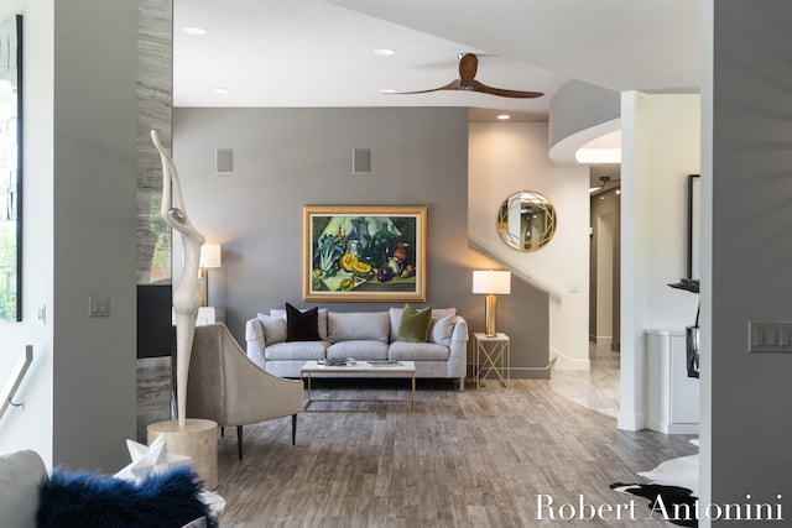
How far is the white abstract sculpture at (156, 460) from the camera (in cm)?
219.1
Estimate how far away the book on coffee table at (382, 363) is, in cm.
687.1
